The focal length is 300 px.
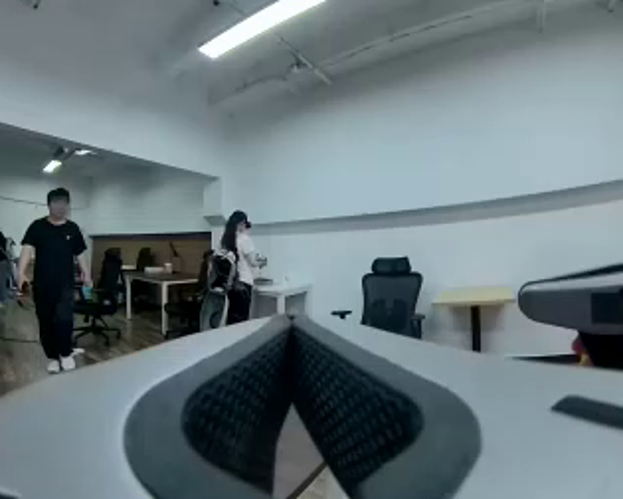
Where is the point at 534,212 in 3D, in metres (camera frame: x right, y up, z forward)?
(1.916, 0.221, 2.278)

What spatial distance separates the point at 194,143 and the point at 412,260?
2.81 m

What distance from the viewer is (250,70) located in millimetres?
3049

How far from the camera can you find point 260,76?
3.00 metres

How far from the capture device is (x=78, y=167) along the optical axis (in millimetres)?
4828

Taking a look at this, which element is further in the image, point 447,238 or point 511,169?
point 447,238

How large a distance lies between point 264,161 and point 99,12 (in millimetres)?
2469

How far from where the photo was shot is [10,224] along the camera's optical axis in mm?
4192

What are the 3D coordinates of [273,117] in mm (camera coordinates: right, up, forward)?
(-452, 1607, 3394)

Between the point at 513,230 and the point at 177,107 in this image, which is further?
the point at 177,107

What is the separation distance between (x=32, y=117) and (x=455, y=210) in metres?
3.89

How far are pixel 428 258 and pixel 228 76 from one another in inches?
121.47

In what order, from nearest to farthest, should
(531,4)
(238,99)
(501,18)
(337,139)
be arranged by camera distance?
1. (531,4)
2. (501,18)
3. (337,139)
4. (238,99)

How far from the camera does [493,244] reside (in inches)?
97.34

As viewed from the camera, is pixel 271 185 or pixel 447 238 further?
pixel 271 185

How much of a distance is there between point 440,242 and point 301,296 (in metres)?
1.60

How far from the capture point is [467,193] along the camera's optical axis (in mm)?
2460

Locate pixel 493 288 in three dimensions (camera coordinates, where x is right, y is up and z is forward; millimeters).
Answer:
(1562, -386, 2468)

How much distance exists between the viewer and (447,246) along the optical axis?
2.67 m

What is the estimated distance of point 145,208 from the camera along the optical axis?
4938mm

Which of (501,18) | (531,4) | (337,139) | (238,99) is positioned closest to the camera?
(531,4)

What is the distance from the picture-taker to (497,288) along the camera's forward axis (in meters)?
2.43

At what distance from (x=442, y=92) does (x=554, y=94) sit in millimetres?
1013
